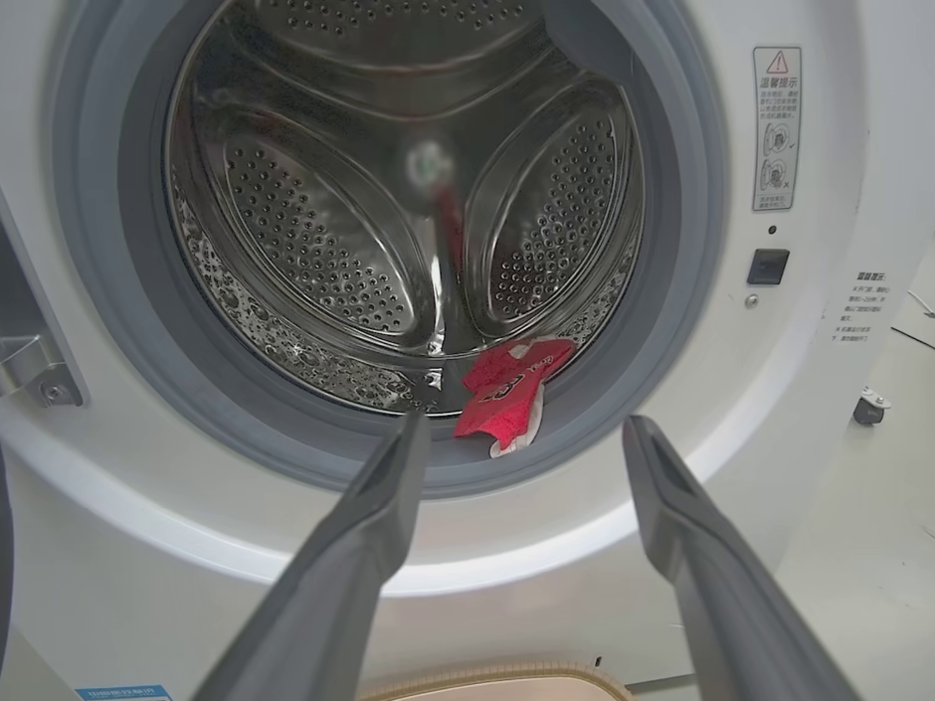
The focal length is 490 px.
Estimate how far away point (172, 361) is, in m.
0.260
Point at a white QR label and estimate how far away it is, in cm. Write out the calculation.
Location: (779, 87)
Opposite edges: (777, 209), (778, 47)
Size in pixels = sqrt((778 - 777)**2 + (209 - 47)**2) = 162 px
Physical size ~ 7.9 cm
Depth = focal length * physical size / size in pixels = 490 * 7.9 / 162 = 23.9 cm
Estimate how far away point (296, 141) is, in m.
0.511
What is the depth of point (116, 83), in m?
0.193
